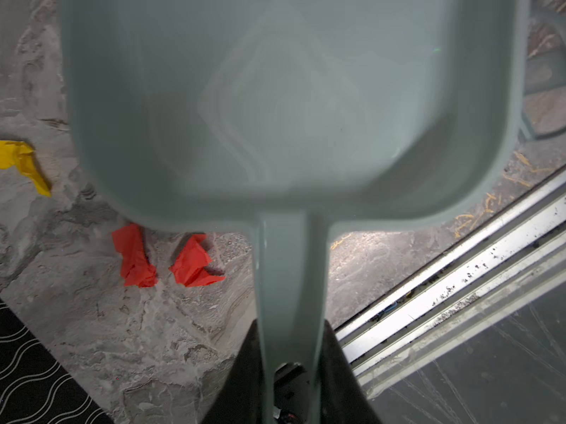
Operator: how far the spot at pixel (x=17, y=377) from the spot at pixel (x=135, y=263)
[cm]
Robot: The spot at pixel (x=135, y=263) lies at a distance from the spot at pixel (x=17, y=377) of about 32.2 centimeters.
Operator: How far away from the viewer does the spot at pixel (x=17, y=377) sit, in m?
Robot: The estimated depth of the spot at pixel (x=17, y=377) from the camera is 0.420 meters.
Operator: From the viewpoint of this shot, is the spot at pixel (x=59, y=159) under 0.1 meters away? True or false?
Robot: false
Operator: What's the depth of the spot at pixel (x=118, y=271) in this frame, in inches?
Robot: Along the camera's viewing axis, the spot at pixel (x=118, y=271) is 13.6 inches out.
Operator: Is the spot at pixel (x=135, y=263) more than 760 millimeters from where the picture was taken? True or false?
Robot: false
